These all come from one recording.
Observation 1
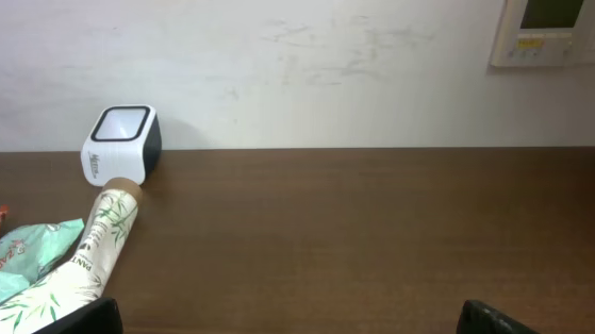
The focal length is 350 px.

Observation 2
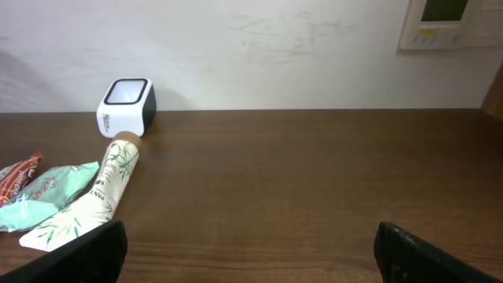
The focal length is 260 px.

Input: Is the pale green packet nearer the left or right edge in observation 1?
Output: left
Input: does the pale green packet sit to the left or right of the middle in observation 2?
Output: left
